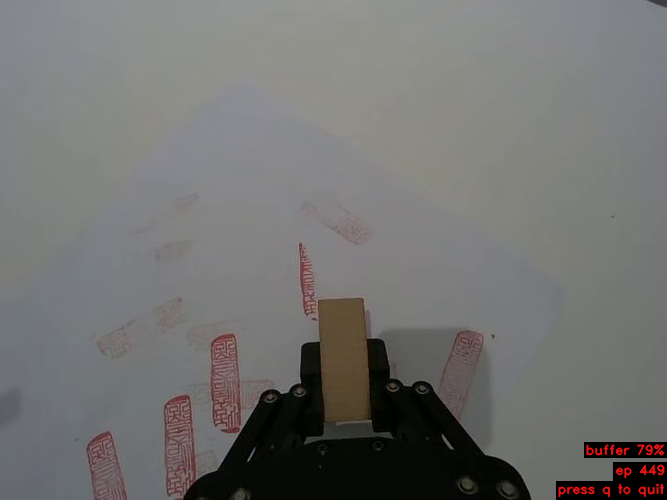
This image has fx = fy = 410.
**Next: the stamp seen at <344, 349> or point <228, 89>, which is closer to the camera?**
Looks like the stamp seen at <344, 349>.

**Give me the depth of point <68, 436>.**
0.168m, roughly.

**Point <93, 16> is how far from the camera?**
Estimated at 0.227m.

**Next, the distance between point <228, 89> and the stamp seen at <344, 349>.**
0.142m or so.

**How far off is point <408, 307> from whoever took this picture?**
The camera is 0.171m from point <408, 307>.

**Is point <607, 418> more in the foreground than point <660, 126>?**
yes

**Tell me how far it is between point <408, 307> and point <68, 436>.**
Estimated: 0.151m.

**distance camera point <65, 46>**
Somewhere near 0.223m.

